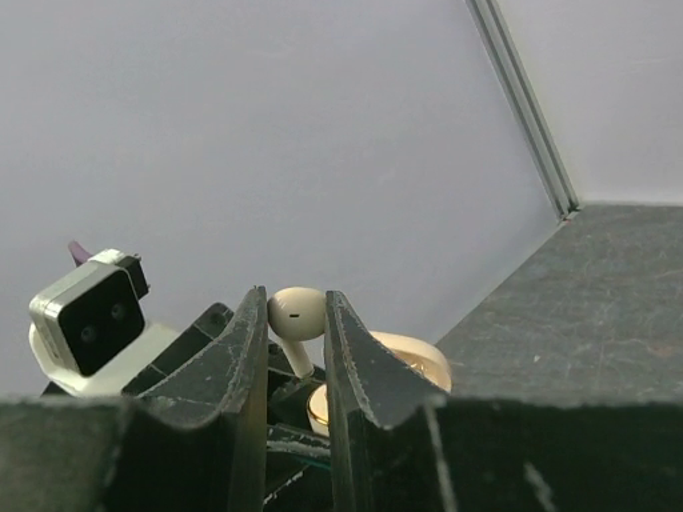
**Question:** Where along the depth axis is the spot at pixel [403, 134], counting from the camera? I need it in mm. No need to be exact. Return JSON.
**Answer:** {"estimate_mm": 779}

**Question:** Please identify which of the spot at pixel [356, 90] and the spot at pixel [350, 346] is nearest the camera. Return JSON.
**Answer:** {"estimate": "spot at pixel [350, 346]"}

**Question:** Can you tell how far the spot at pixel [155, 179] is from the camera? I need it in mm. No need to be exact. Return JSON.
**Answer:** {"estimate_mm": 621}

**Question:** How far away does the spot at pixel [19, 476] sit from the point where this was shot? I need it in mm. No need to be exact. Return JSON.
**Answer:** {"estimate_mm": 30}

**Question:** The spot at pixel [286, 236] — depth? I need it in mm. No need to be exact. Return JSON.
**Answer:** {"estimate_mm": 710}

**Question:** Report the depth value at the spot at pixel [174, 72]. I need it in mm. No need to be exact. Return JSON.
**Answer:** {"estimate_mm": 616}

